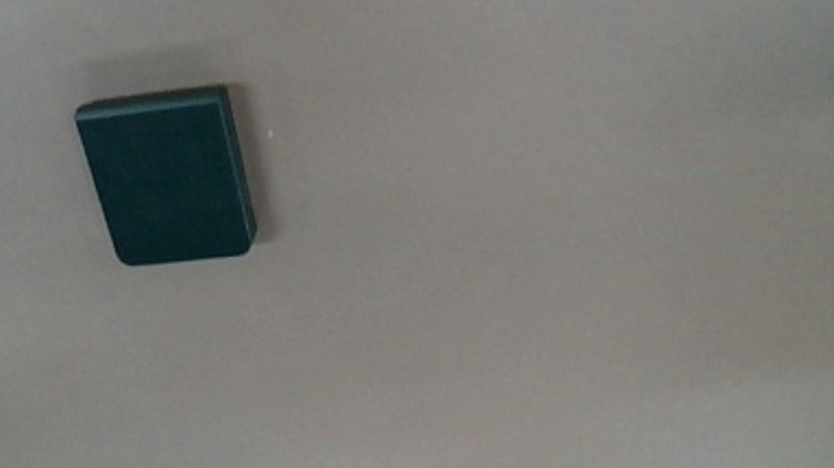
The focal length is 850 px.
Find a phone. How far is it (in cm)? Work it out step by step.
Pixel: (164, 179)
Opposite edges: (149, 94), (186, 259)
Apparent span = sqrt((186 - 149)^2 + (259 - 94)^2) = 169 px
Physical span: about 8.3 cm
Distance = focal length * physical span / apparent span = 850 * 8.3 / 169 = 41.7 cm
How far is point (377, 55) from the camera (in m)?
0.380
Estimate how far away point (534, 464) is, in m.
0.481
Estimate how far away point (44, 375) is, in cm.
48.4
